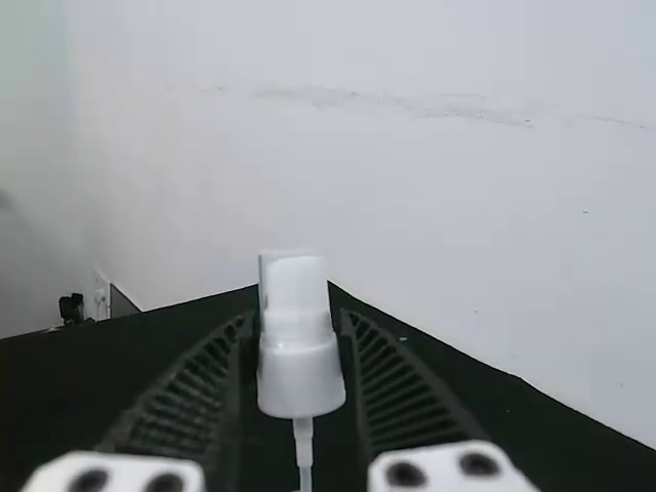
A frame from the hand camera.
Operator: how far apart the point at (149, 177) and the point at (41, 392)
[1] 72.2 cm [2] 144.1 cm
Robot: 1
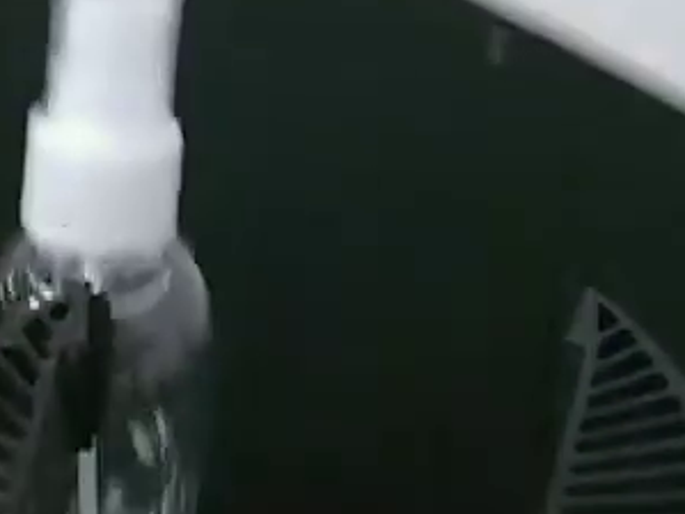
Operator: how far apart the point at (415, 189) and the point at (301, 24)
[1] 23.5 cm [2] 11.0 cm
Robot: 2
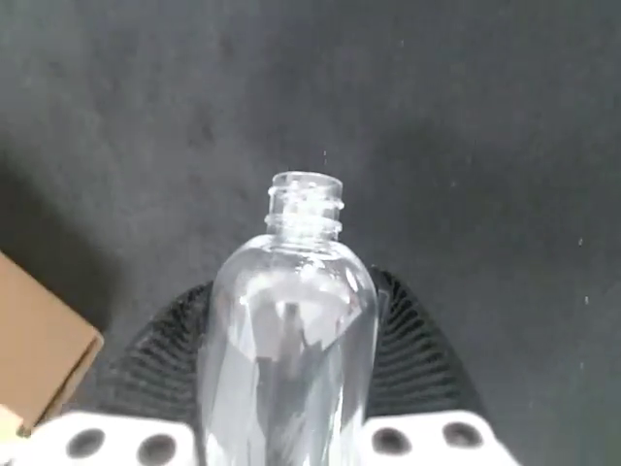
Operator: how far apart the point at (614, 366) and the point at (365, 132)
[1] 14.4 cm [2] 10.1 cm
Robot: 1
